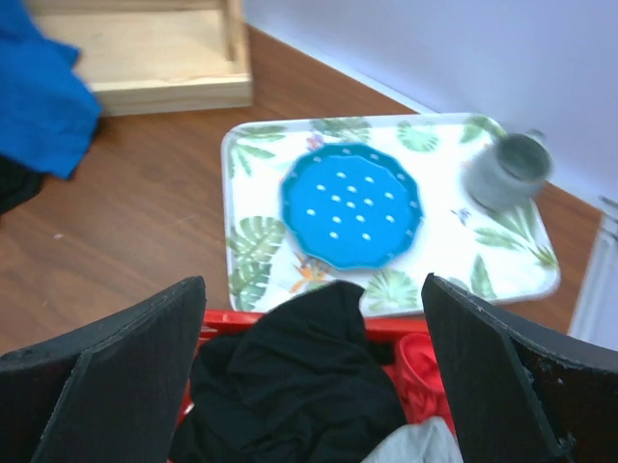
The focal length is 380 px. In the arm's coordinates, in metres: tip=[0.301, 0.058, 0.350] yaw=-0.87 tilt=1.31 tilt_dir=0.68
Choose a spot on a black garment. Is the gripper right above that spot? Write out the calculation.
Black garment: at (288, 391)
Going straight down, the gripper lands at: (294, 359)
Offset right in the picture ~ -0.005 m
Offset up in the picture ~ -0.030 m
Picture right, in the arm's axes = (cos(yaw), sin(yaw)) = (cos(-0.87), sin(-0.87)) = (0.645, -0.764)
Picture up, in the arm's axes = (-sin(yaw), cos(yaw)) = (0.764, 0.645)
Move = offset right * picture right + offset up * picture up = -0.005 * (0.645, -0.764) + (-0.030) * (0.764, 0.645) = (-0.026, -0.016) m
Target = tip + move = (0.301, 0.058) + (-0.026, -0.016) = (0.275, 0.042) m
Length of the move = sqrt((-0.026)**2 + (-0.016)**2) = 0.031 m
Lined up (within 0.02 m)? 0.031 >= 0.02, so no
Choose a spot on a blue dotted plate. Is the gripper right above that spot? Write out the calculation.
Blue dotted plate: at (352, 212)
Going straight down, the gripper lands at: (294, 359)
Offset right in the picture ~ 0.076 m
Offset up in the picture ~ 0.204 m
Picture right, in the arm's axes = (cos(yaw), sin(yaw)) = (cos(-0.87), sin(-0.87)) = (0.645, -0.764)
Picture up, in the arm's axes = (-sin(yaw), cos(yaw)) = (0.764, 0.645)
Move = offset right * picture right + offset up * picture up = 0.076 * (0.645, -0.764) + 0.204 * (0.764, 0.645) = (0.205, 0.074) m
Target = tip + move = (0.301, 0.058) + (0.205, 0.074) = (0.506, 0.132) m
Length of the move = sqrt(0.205**2 + 0.074**2) = 0.218 m
Lined up (within 0.02 m)? 0.218 >= 0.02, so no
